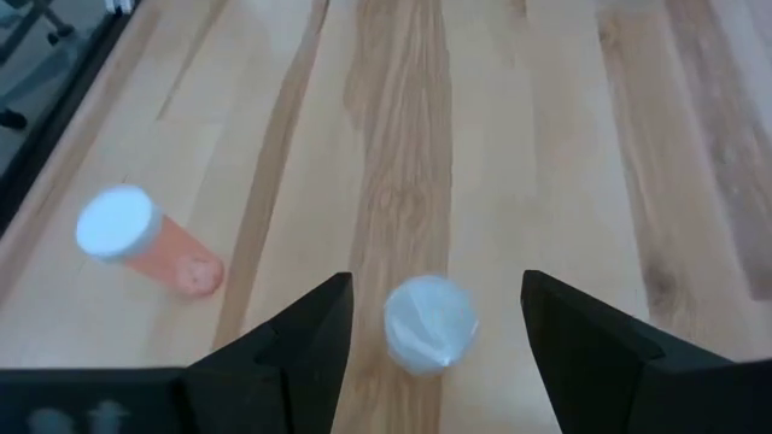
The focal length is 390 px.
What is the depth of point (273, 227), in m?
0.195
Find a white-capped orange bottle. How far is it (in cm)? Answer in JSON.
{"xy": [134, 236], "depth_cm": 12.9}
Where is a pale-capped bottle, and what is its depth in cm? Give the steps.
Location: (430, 324)
Endpoints: (385, 335), (474, 313)
Size in the image = √((474 − 385)² + (335 − 313)²) = 92 px
Actual size ≈ 2.4 cm
Depth = focal length × actual size ÷ size in the image = 390 × 2.4 ÷ 92 = 10.2 cm
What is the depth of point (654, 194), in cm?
19.4
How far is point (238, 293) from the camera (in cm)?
18.1
